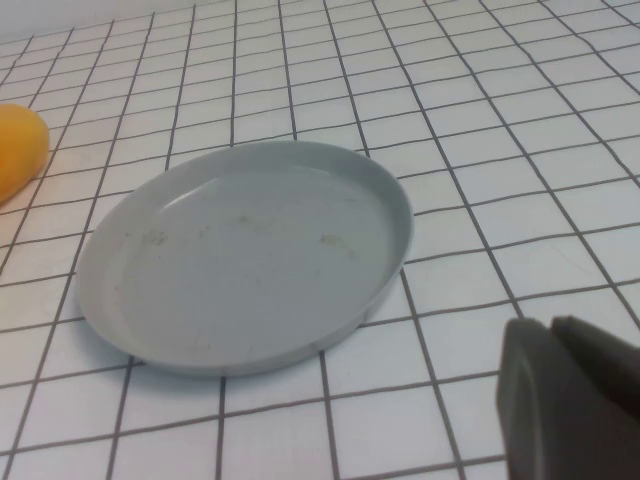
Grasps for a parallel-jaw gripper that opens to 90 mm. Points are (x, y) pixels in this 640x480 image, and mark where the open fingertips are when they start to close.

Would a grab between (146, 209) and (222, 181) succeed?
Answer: No

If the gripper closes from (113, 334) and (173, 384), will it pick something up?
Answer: No

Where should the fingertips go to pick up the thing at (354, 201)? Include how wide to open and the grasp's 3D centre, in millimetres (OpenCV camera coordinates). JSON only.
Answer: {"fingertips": [[329, 275], [421, 301]], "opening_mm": 56, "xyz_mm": [30, 19, 330]}

